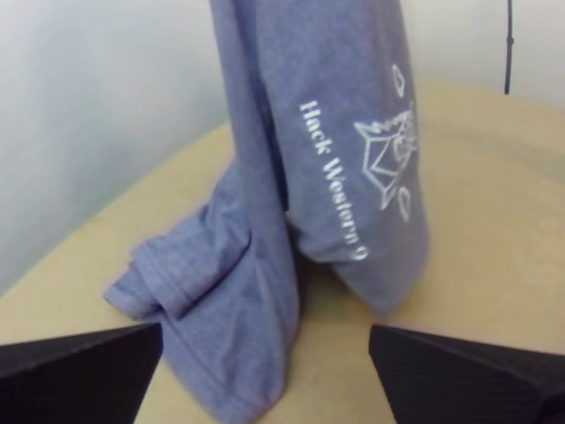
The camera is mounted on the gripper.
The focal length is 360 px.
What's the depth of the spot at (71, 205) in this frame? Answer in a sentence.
The image puts the spot at (71, 205) at a depth of 52.0 cm.
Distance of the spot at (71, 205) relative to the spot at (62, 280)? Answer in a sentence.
The spot at (62, 280) and the spot at (71, 205) are 22.1 cm apart.
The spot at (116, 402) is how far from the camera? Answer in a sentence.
The spot at (116, 402) appears at a camera distance of 7.0 cm.
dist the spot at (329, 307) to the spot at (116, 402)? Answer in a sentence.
The spot at (329, 307) and the spot at (116, 402) are 21.5 cm apart.
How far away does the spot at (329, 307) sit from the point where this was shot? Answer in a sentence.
The spot at (329, 307) appears at a camera distance of 26.8 cm.
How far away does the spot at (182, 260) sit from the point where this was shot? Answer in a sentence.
The spot at (182, 260) lies at roughly 30.5 cm from the camera.
